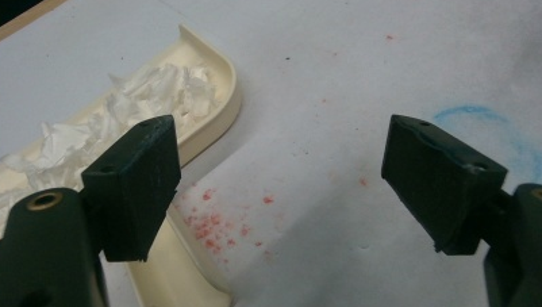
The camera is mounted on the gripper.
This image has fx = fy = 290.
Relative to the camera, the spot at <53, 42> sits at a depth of 27.2 centimeters.
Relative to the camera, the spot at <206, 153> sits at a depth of 16.5 centimeters.
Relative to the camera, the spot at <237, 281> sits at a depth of 12.6 centimeters.
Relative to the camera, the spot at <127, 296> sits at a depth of 13.3 centimeters.
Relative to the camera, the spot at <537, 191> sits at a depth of 7.0 centimeters.
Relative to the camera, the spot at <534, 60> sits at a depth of 15.1 centimeters.
